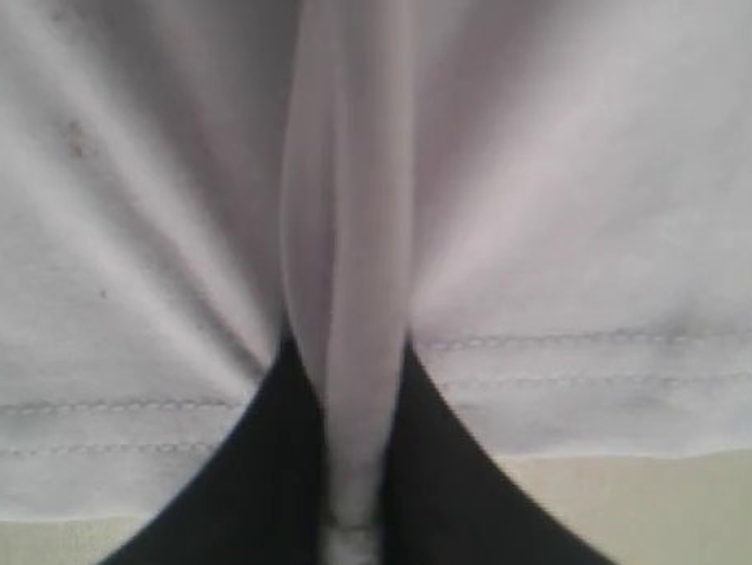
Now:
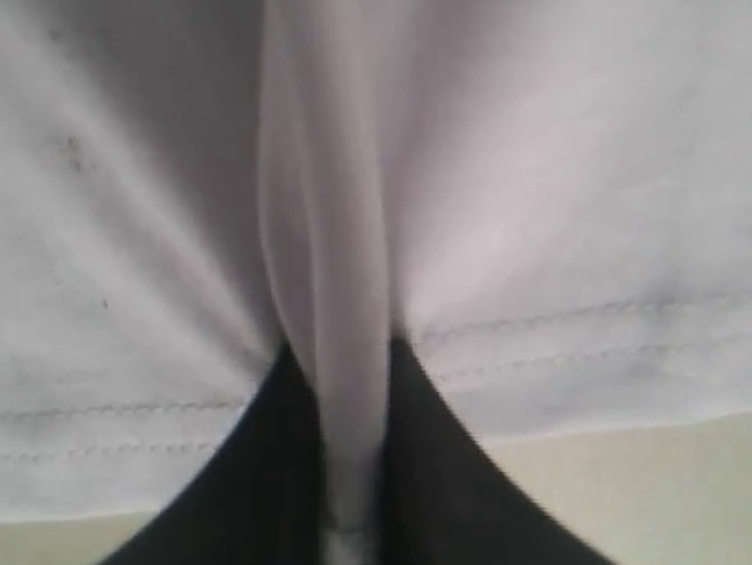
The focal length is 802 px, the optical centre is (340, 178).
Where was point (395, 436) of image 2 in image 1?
on the gripper
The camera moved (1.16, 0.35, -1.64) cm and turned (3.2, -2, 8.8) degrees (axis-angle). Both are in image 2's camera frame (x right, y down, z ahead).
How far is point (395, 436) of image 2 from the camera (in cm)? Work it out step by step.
Same point in image 1: it moves with the camera, so can't triangulate
Depth by eye ~ 8.8 cm
